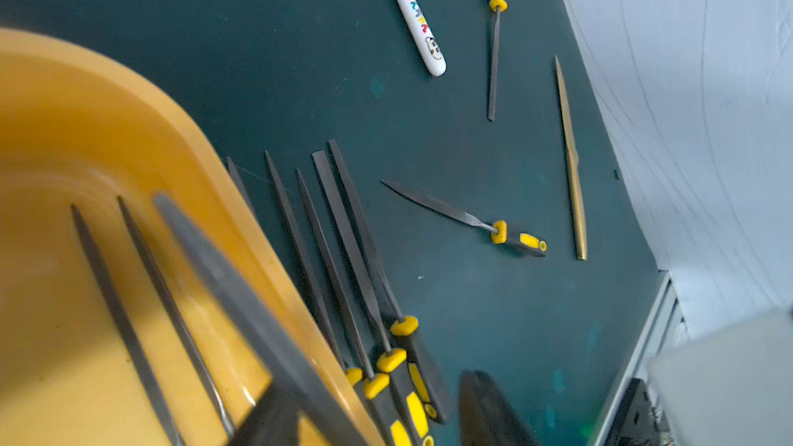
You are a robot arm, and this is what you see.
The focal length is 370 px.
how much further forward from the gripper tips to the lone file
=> 0.174 metres
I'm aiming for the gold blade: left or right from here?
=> right
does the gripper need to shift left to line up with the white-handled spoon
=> no
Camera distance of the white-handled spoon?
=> 0.271 metres
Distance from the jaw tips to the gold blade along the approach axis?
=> 0.301 metres
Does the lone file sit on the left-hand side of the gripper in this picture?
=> no
